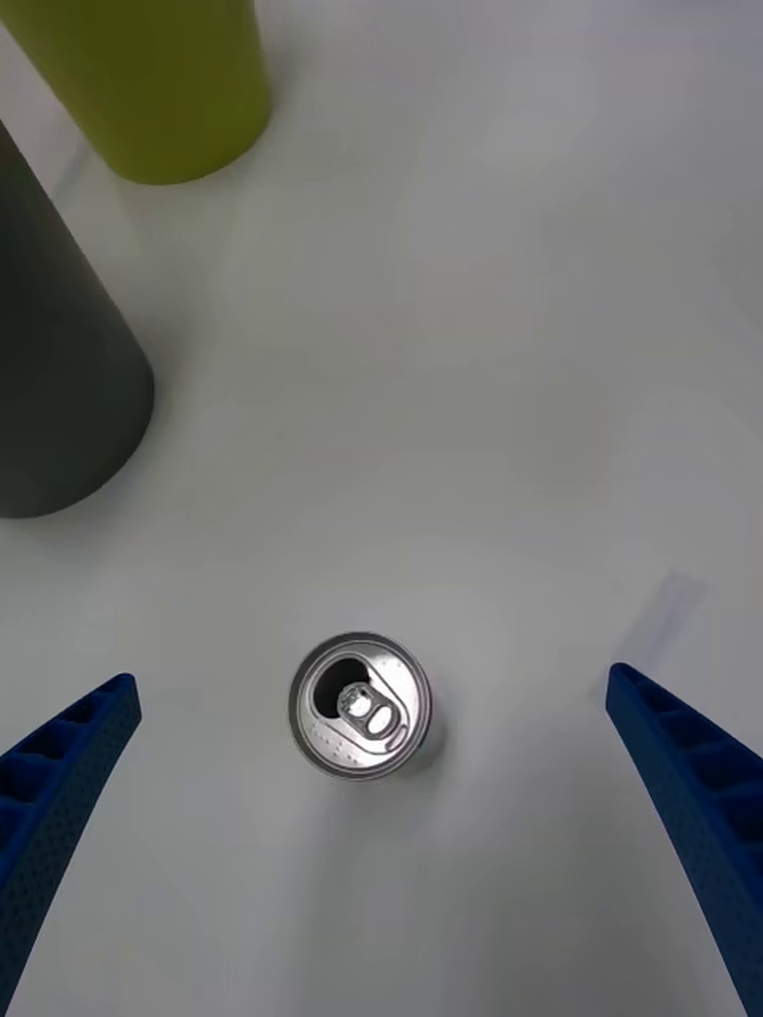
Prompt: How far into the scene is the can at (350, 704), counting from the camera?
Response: 22.7cm

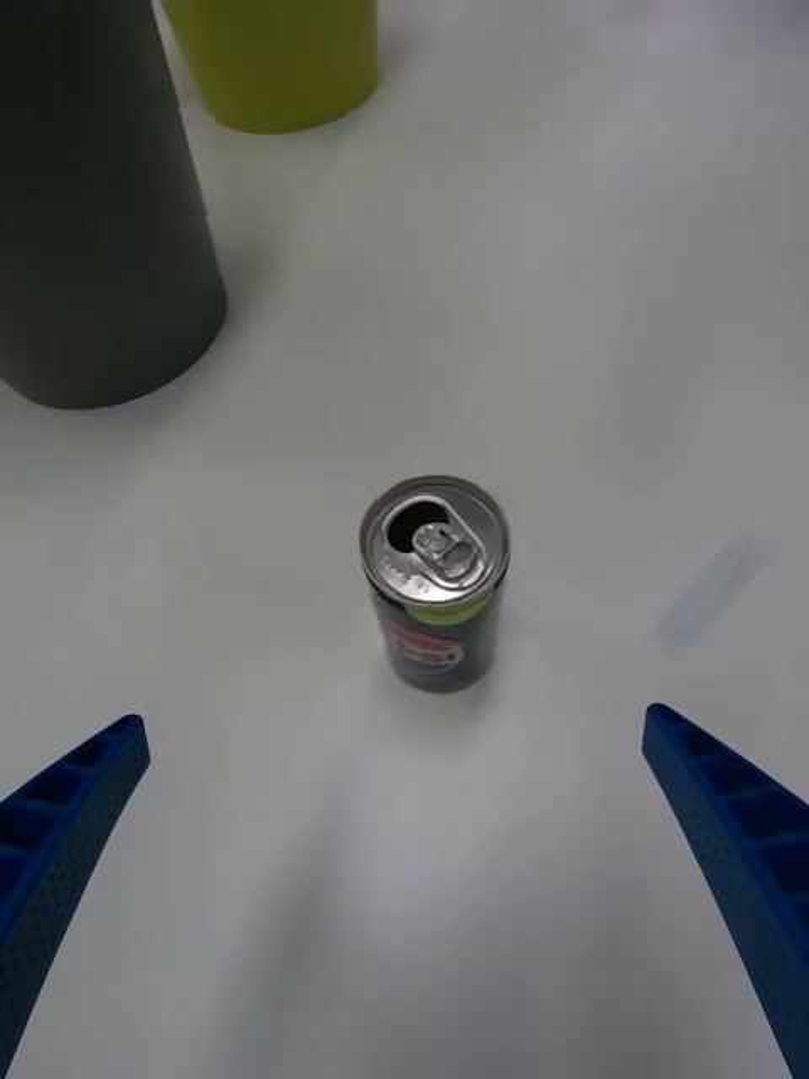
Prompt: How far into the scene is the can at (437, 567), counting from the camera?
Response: 22.6cm

